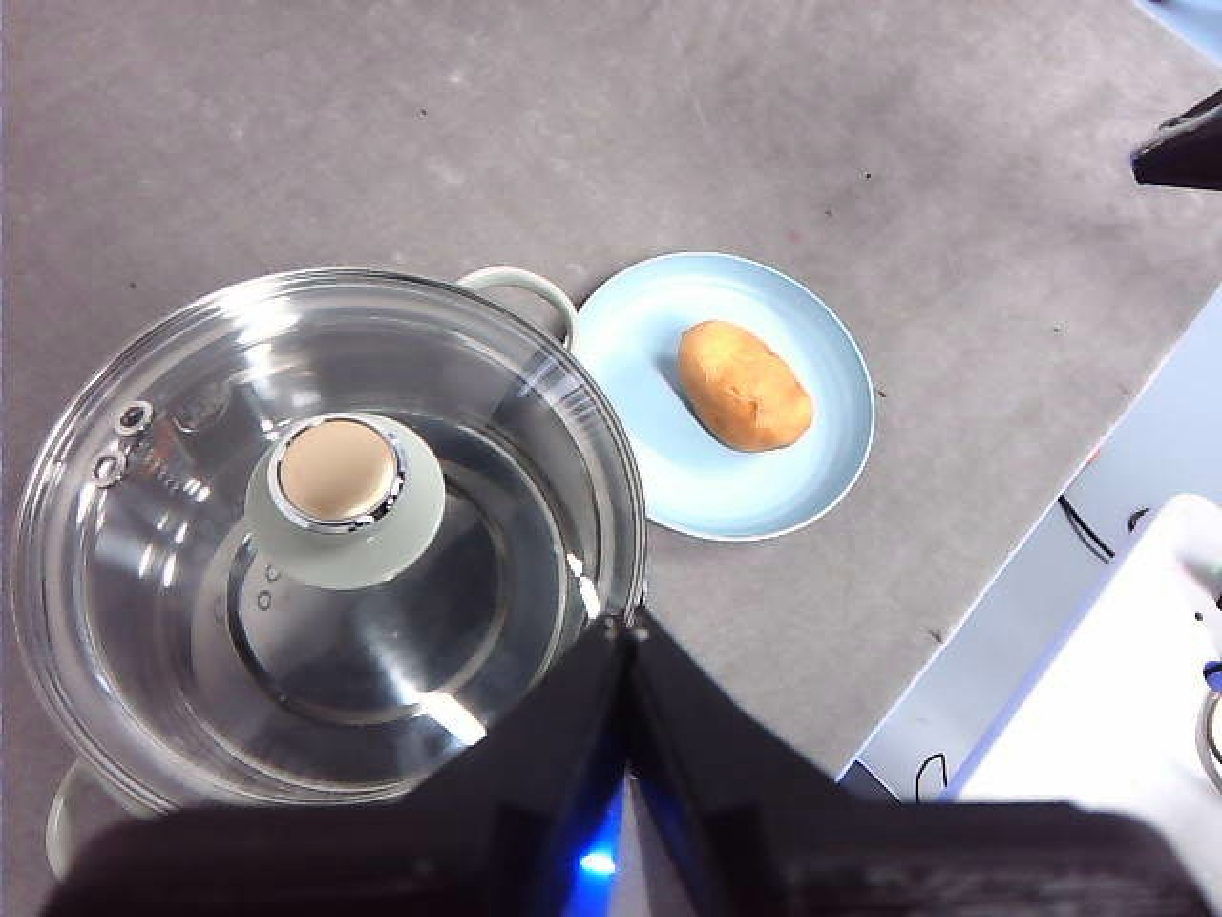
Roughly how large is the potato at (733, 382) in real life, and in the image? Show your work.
Actual size ~ 9.1 cm
Opposite edges: (684, 333), (792, 441)
Size in pixels = sqrt((792 - 684)**2 + (441 - 333)**2) = 153 px
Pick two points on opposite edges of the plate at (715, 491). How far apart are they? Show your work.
Actual size ~ 20.0 cm
Opposite edges: (674, 255), (797, 529)
Size in pixels = sqrt((797 - 674)**2 + (529 - 255)**2) = 300 px
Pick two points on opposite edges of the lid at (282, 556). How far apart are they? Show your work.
Actual size ~ 24.2 cm
Opposite edges: (56, 714), (568, 357)
Size in pixels = sqrt((568 - 56)**2 + (714 - 357)**2) = 624 px
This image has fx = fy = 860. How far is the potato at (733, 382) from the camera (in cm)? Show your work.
Depth = focal length * actual size / size in pixels = 860 * 9.1 / 153 = 51.2 cm
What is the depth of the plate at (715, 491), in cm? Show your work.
Depth = focal length * actual size / size in pixels = 860 * 20.0 / 300 = 57.3 cm
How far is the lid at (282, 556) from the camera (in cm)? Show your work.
Depth = focal length * actual size / size in pixels = 860 * 24.2 / 624 = 33.4 cm
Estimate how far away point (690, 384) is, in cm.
52.4
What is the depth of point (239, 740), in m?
0.351
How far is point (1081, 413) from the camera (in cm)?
60.3
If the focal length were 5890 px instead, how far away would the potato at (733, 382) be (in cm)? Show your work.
Depth = focal length * actual size / size in pixels = 5890 * 9.1 / 153 = 350.3 cm
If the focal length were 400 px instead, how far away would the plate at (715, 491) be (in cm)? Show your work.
Depth = focal length * actual size / size in pixels = 400 * 20.0 / 300 = 26.7 cm
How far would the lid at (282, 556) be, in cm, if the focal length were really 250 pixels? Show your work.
Depth = focal length * actual size / size in pixels = 250 * 24.2 / 624 = 9.7 cm
